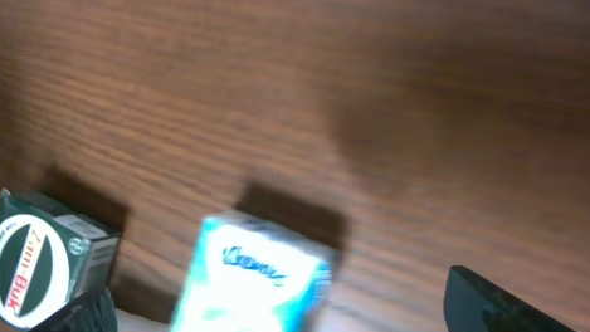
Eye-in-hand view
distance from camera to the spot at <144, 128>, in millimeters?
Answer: around 208 mm
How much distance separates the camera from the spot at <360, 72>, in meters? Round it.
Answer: around 0.18 m
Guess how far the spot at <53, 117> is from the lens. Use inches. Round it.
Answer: around 9 in
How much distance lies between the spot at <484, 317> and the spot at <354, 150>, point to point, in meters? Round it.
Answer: around 0.11 m
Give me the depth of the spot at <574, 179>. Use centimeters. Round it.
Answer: around 16 cm
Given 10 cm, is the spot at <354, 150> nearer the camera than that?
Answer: nope
